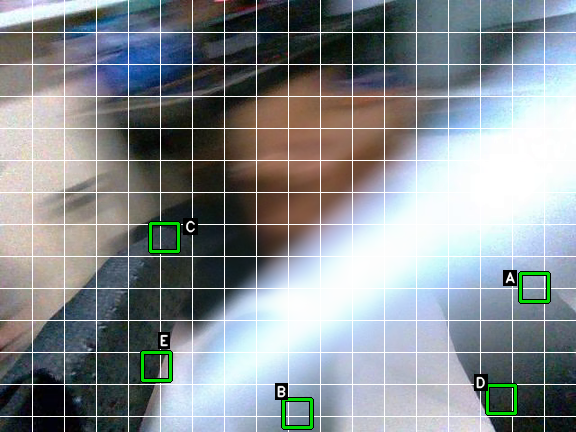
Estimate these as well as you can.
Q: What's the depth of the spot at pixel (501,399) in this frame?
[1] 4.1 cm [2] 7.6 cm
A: [2]
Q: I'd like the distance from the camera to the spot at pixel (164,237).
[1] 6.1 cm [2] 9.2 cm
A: [2]
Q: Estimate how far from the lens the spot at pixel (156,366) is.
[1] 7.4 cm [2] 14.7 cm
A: [1]
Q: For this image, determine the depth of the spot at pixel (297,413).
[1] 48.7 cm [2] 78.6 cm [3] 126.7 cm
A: [2]
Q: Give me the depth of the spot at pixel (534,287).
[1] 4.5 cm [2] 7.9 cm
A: [2]
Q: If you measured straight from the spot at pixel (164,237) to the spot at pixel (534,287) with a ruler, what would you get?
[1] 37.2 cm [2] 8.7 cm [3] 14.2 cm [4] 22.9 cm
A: [2]
